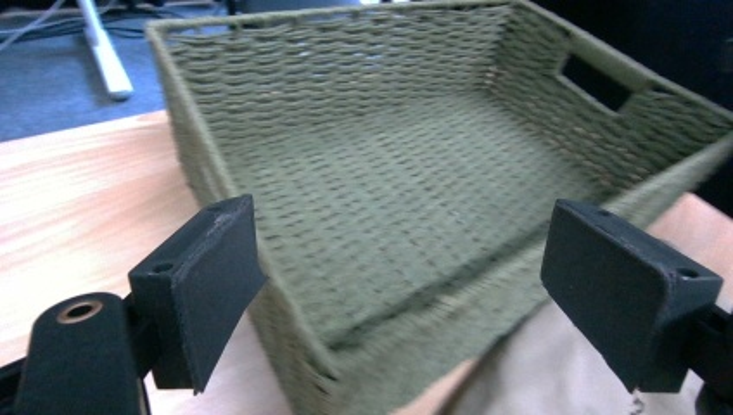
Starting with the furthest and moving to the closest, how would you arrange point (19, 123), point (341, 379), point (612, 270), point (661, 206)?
1. point (19, 123)
2. point (661, 206)
3. point (341, 379)
4. point (612, 270)

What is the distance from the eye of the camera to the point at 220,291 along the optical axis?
0.078 metres

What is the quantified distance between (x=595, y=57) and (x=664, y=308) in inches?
14.98

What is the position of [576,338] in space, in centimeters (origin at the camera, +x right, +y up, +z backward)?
(15.5, -9.6, -27.6)

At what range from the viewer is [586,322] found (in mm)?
85

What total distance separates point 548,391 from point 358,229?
176 millimetres

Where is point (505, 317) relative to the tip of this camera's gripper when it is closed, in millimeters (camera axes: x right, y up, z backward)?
(75, -59, -115)

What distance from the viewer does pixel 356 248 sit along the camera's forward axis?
0.296 meters

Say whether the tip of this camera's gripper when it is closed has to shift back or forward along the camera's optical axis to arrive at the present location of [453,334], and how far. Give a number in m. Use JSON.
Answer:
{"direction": "forward", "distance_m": 0.063}

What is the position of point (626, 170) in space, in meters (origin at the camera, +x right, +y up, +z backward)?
(0.260, 0.038, -0.372)

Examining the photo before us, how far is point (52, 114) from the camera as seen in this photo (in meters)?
1.215

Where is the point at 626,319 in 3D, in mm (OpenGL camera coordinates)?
(51, -22, -73)

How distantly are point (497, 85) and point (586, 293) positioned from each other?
0.441 meters

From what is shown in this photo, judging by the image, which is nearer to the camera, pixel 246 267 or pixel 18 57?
pixel 246 267

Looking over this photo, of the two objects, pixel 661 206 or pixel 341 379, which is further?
pixel 661 206

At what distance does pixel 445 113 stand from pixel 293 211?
23.4cm

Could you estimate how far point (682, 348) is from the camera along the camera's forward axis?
0.068 m

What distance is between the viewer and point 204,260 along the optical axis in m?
0.072

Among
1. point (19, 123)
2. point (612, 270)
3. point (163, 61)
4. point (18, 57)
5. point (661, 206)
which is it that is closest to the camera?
point (612, 270)

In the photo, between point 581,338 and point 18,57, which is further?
point 18,57

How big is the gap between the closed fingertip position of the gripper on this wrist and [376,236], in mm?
195

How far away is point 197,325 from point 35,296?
247 mm

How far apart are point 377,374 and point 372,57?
0.302m

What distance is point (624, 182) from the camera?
377 mm

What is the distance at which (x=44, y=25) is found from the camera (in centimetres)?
148.9

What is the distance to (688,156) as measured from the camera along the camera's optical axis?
1.062 feet

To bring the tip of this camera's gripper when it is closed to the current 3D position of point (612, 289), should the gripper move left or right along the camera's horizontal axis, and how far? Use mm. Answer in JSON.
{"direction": "right", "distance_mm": 41}
